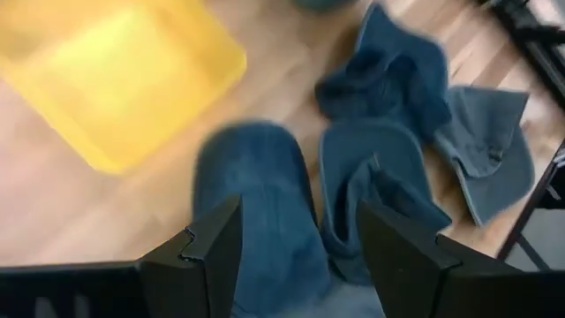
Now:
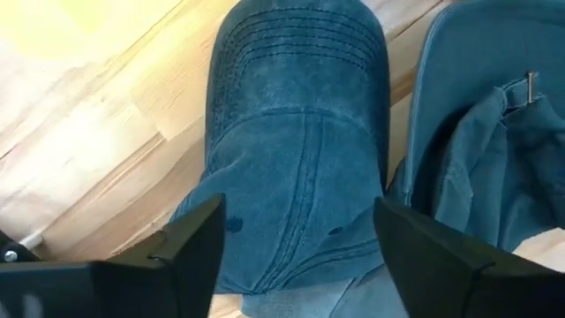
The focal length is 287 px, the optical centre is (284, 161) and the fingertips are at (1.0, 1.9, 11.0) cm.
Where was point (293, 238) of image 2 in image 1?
[275, 258]
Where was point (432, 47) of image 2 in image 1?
[323, 146]
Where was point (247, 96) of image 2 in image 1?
[225, 182]
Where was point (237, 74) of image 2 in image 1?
[216, 172]
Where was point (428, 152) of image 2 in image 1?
[336, 202]
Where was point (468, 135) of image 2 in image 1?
[355, 189]
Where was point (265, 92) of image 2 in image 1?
[237, 178]
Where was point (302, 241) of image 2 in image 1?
[281, 259]
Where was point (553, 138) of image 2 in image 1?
[398, 186]
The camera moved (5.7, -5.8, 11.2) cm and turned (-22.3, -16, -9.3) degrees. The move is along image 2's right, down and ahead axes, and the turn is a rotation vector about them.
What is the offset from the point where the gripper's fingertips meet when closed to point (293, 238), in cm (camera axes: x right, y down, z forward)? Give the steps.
In image 1: (275, 258)
Lens distortion: small
Corrected for the turn = (275, 258) rotated by (22.3, 16, 9.3) degrees = (349, 147)
Parallax in y = 147 − 238 = -91 px
Pixels from centre = 147 − 161 = -14 px
Depth = (focal length × move down − pixels from centre × move ahead) ÷ parallax = (287 × (-5.8) − (-14) × 11.2) ÷ (-91) = (-1664.6 − (-156.8)) ÷ (-91) = -1507.8 ÷ (-91) = 16.6 cm
Right of the camera = (x − centre x) × depth ÷ focal length = (293 − 284) × 16.6 ÷ 287 = 0.5 cm
Down from the camera = (y − centre y) × depth ÷ focal length = (238 − 161) × 16.6 ÷ 287 = 4.5 cm
Offset = (right, down, depth) − fingertips = (0.5, 4.5, 16.6) − (1.0, 1.9, 11.0) = (-0.5, 2.6, 5.6) cm
Between the fingers? no
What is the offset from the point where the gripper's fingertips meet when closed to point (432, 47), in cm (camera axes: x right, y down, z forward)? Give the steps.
In image 1: (323, 146)
Lens distortion: small, but the point shifts too little to triangulate reliably
Depth by eye ≈ 18.8 cm
Right of the camera ≈ 9.8 cm
Down from the camera ≈ -7.6 cm
Offset = (right, down, depth) − fingertips = (9.8, -7.6, 18.8) − (1.0, 1.9, 11.0) = (8.8, -9.5, 7.8) cm
Between the fingers? no
